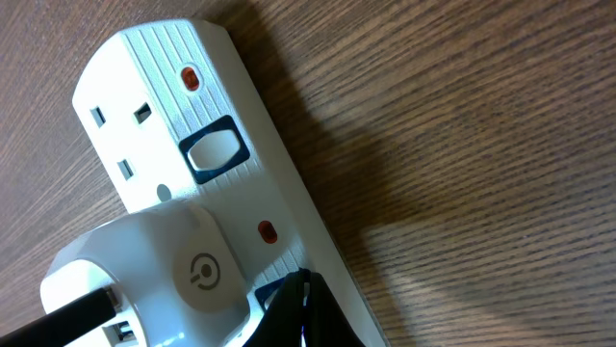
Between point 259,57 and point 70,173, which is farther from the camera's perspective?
point 70,173

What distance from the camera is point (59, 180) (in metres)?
0.186

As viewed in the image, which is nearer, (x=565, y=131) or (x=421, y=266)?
(x=565, y=131)

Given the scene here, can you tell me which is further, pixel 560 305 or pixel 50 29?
pixel 50 29

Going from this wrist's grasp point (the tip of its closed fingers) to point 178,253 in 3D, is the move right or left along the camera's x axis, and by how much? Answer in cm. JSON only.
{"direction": "left", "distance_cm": 3.1}

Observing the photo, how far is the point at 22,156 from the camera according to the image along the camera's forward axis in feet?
0.653

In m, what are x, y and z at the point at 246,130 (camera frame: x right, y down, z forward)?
(-0.018, -0.013, 0.096)

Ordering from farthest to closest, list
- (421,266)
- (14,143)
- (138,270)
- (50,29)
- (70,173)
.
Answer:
(14,143) → (70,173) → (50,29) → (421,266) → (138,270)

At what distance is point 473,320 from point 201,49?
11.9 centimetres

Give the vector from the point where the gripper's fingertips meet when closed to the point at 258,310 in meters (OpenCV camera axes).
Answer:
(-0.015, 0.010, 0.006)

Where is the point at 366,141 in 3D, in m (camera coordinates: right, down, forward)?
(0.019, -0.010, 0.097)

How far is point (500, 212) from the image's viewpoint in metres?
0.086

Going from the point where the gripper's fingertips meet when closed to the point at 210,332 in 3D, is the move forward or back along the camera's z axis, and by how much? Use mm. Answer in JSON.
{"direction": "back", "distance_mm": 19}

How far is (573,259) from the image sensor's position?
81mm

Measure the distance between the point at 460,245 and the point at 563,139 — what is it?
0.038 meters

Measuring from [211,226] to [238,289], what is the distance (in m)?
0.019

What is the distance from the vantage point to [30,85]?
6.88 inches

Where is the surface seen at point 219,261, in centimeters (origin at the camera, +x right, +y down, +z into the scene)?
(-2.3, 2.4, 8.5)

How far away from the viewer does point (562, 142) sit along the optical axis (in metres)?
0.076

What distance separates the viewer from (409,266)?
10.1 centimetres

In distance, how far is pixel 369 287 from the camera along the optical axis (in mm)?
110

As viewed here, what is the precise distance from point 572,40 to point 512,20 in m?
0.013

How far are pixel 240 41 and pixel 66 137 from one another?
0.424 feet

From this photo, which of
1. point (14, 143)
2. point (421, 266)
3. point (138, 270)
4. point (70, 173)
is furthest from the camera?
point (14, 143)

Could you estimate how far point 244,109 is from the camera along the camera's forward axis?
99 millimetres

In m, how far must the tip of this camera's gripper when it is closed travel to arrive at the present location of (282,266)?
0.009
